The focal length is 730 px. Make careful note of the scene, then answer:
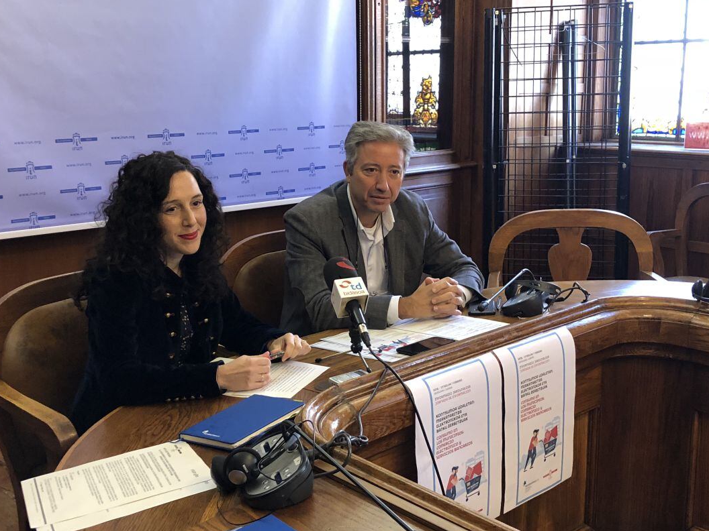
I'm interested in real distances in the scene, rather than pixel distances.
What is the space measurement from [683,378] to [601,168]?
2729 millimetres

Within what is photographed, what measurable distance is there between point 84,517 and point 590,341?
1.17 meters

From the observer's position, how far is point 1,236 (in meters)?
2.36

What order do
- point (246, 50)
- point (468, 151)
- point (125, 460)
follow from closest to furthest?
point (125, 460) < point (246, 50) < point (468, 151)

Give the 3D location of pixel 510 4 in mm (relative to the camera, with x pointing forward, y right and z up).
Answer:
(3844, 819, 1372)

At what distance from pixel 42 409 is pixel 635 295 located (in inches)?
54.9

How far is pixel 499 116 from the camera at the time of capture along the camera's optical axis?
3756 mm

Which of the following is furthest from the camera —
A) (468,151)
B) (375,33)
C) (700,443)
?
(468,151)

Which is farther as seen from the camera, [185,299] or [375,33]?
[375,33]

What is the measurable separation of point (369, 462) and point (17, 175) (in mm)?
1864

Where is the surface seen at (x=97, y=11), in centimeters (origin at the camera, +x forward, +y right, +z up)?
(248, -87, 86)

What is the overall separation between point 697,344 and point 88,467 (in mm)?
1337

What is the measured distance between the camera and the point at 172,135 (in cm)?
276

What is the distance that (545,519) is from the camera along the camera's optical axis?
64.6 inches

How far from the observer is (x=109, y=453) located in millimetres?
1108

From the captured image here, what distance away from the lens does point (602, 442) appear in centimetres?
178

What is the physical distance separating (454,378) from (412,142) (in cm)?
104

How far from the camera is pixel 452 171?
13.3 feet

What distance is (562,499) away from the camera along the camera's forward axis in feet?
5.51

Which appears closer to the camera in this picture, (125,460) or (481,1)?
(125,460)

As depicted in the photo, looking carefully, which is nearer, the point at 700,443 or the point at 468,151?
the point at 700,443

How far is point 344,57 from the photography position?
11.0ft

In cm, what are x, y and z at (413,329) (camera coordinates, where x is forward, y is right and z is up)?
(174, 14, -15)
